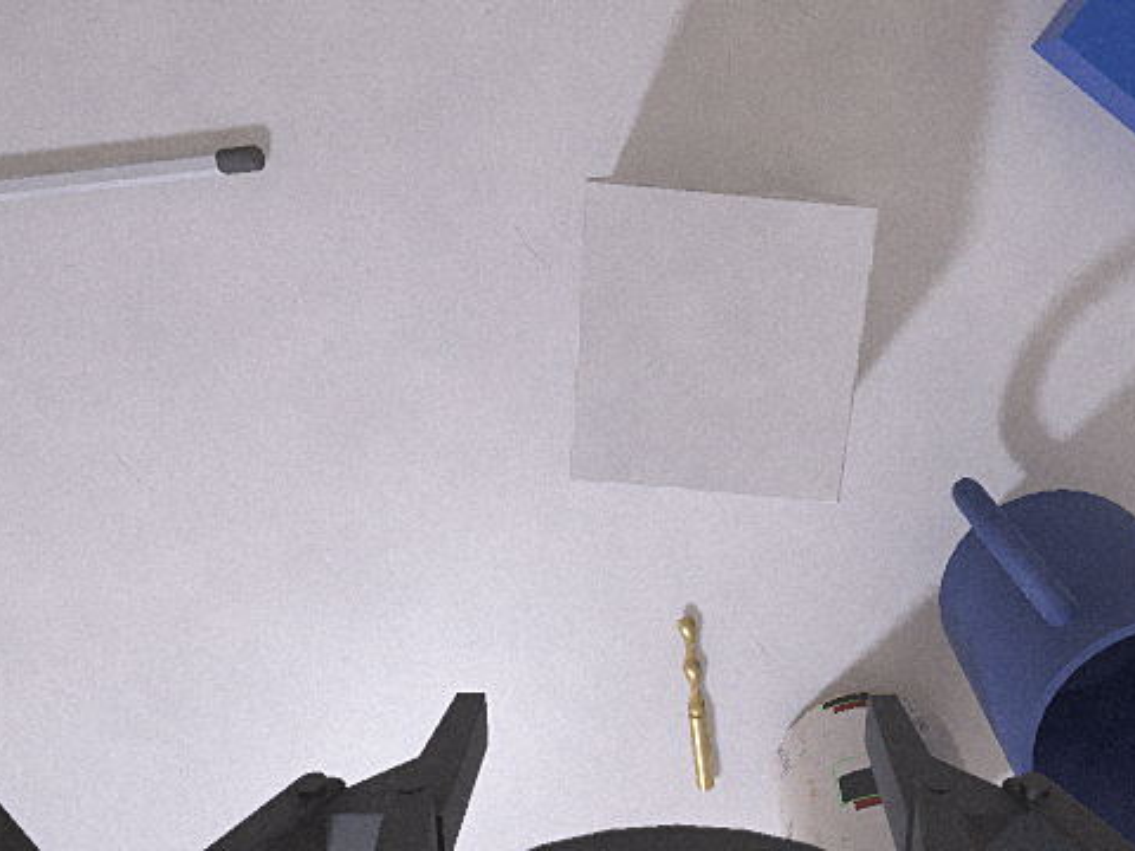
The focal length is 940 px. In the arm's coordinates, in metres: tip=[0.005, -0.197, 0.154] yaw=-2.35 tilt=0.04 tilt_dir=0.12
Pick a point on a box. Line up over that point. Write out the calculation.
Box: at (717, 336)
Where the gripper would land: (694, 445)
Gap right in the picture ≈ 0.007 m
Gap up in the picture ≈ 0.052 m
Picture right, in the arm's axes = (cos(yaw), sin(yaw)) = (cos(-2.35), sin(-2.35)) = (-0.703, -0.711)
Picture up, in the arm's axes = (-sin(yaw), cos(yaw)) = (0.711, -0.703)
Move = gap right · picture right + gap up · picture up = 0.007 · (-0.703, -0.711) + 0.052 · (0.711, -0.703) = (0.032, -0.042) m
New position = tip + move = (0.005, -0.197) + (0.032, -0.042) = (0.037, -0.239) m
Distance to move = √(0.032² + (-0.042)²) = 0.053 m
Lined up before the move (within 0.02 m)? 0.053 ≥ 0.02, so no
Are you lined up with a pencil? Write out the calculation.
Pencil: at (105, 176)
Where the gripper would land: (694, 445)
Gap right in the picture ≈ -0.195 m
Gap up in the picture ≈ 0.091 m
Picture right, in the arm's axes = (cos(yaw), sin(yaw)) = (cos(-2.35), sin(-2.35)) = (-0.703, -0.711)
Picture up, in the arm's axes = (-sin(yaw), cos(yaw)) = (0.711, -0.703)
Move = gap right · picture right + gap up · picture up = -0.195 · (-0.703, -0.711) + 0.091 · (0.711, -0.703) = (0.202, 0.075) m
New position = tip + move = (0.005, -0.197) + (0.202, 0.075) = (0.207, -0.122) m
Distance to move = √(0.202² + 0.075²) = 0.215 m
Lined up (within 0.02 m)? 0.215 ≥ 0.02, so no
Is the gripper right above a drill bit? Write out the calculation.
Drill bit: at (696, 707)
Where the gripper would land: (694, 445)
Gap right in the picture ≈ 0.002 m
Gap up in the picture ≈ -0.105 m
Picture right, in the arm's axes = (cos(yaw), sin(yaw)) = (cos(-2.35), sin(-2.35)) = (-0.703, -0.711)
Picture up, in the arm's axes = (-sin(yaw), cos(yaw)) = (0.711, -0.703)
Move = gap right · picture right + gap up · picture up = 0.002 · (-0.703, -0.711) + (-0.105) · (0.711, -0.703) = (-0.076, 0.072) m
New position = tip + move = (0.005, -0.197) + (-0.076, 0.072) = (-0.071, -0.125) m
Distance to move = √((-0.076)² + 0.072²) = 0.105 m
Lined up (within 0.02 m)? 0.105 ≥ 0.02, so no
